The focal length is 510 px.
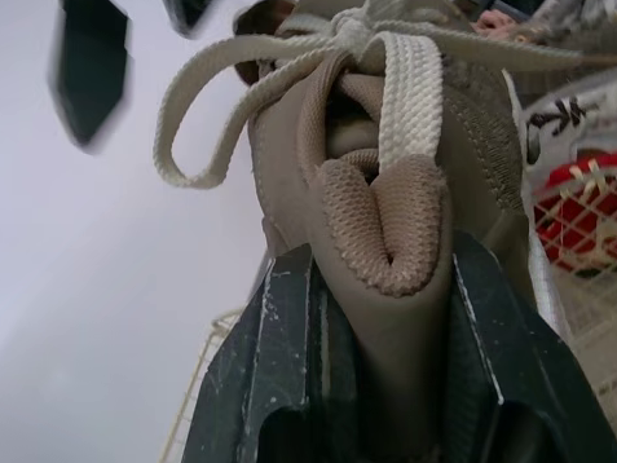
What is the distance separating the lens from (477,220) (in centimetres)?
9.4

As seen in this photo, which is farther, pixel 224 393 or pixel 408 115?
pixel 408 115

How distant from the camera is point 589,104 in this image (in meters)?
0.352

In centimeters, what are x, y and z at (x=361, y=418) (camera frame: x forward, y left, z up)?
(7.3, -0.8, -2.6)

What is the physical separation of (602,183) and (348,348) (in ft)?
0.994

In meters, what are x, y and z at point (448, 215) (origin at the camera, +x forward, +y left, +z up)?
(0.072, -0.020, 0.002)

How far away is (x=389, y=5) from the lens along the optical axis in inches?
4.92

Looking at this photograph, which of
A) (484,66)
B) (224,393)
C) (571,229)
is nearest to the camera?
(224,393)

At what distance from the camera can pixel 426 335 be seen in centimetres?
6.6

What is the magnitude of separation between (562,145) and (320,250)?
35.2 cm

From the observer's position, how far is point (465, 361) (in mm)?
62

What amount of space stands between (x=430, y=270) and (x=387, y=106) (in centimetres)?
3.6

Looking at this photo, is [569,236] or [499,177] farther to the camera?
[569,236]

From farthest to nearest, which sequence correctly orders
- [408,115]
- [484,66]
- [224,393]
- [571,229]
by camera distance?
[571,229]
[484,66]
[408,115]
[224,393]

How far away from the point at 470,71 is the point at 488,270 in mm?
65

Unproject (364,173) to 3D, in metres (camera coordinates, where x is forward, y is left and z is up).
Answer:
(0.088, -0.010, 0.010)

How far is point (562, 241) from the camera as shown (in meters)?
0.344

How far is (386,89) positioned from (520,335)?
0.049 meters

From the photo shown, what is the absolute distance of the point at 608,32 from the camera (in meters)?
0.364

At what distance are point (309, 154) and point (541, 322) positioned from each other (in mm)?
47

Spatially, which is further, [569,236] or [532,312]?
[569,236]

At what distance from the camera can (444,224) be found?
0.233ft

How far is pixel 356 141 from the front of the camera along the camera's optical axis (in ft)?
0.314
